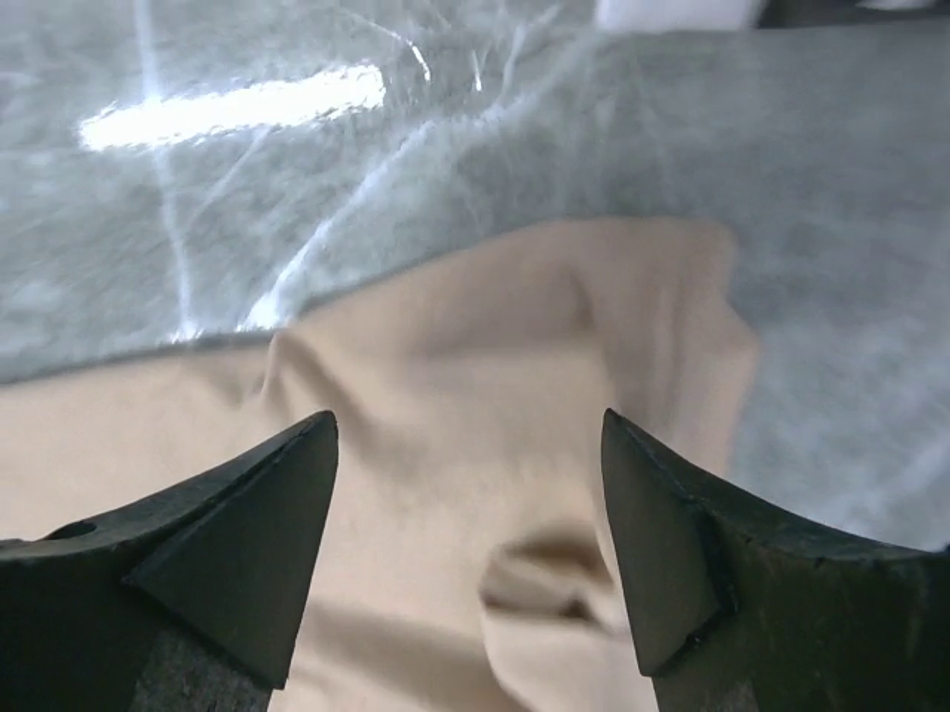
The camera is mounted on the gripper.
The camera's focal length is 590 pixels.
(1) How far is the tan cloth at (469, 371) in front of your fingers, counting only the direction they point? (in centimetres)
Solution: 3.5 cm
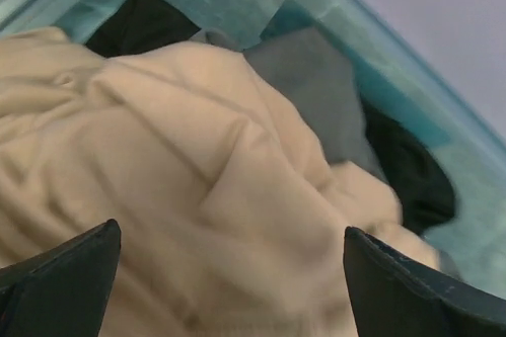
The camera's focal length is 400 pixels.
(2) How far is the tan cloth at (169, 141) in front of your fingers, counting only the direction they point? (in centimetres)
Solution: 4.0 cm
